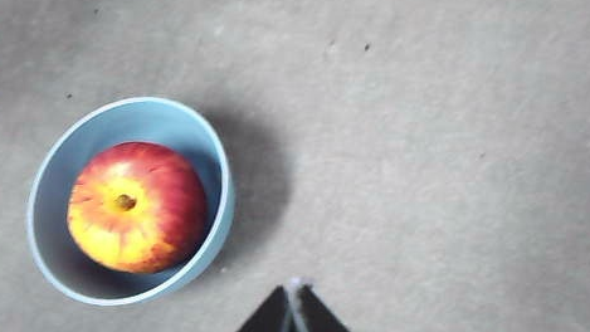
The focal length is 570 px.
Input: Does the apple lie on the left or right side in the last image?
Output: left
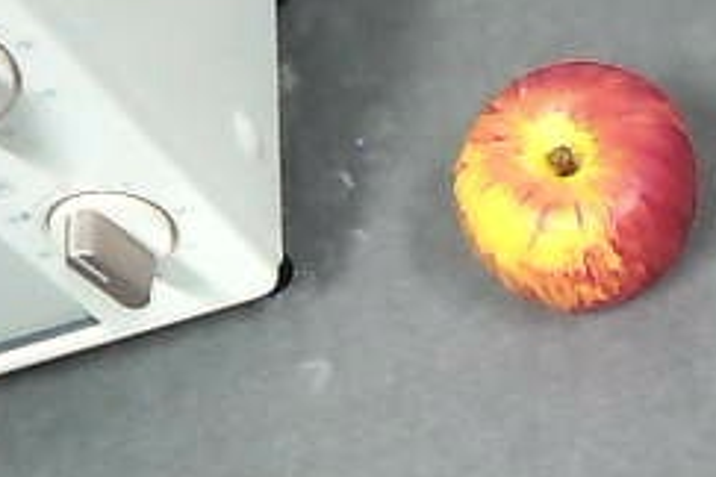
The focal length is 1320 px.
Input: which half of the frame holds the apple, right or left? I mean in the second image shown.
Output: right
